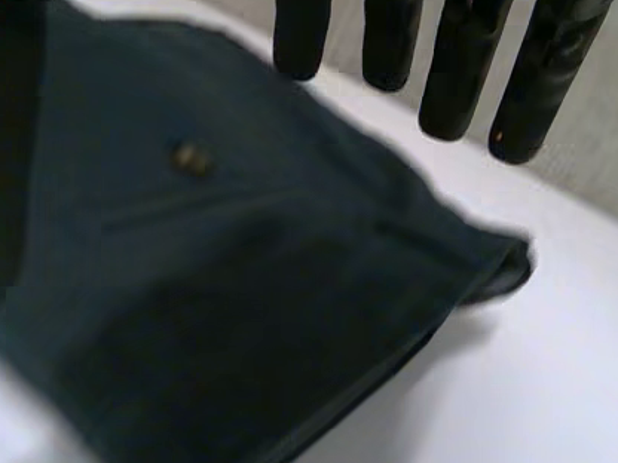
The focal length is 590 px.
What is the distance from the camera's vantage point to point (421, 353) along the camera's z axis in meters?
0.366

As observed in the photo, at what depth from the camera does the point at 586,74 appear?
1.821 feet

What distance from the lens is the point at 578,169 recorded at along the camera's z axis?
582 mm

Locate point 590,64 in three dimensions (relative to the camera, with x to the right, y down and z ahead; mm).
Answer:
(258, -153, 551)

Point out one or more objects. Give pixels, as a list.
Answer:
- stud (190,159)
- shorts (219,324)

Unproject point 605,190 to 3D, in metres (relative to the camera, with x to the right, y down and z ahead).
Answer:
(0.286, -0.039, 0.576)

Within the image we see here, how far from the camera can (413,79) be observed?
24.71 inches

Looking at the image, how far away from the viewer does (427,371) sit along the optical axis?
0.356 m

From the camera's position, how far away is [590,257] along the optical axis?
1.695 feet

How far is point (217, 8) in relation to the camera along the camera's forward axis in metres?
0.707

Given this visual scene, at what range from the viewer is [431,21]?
604 millimetres
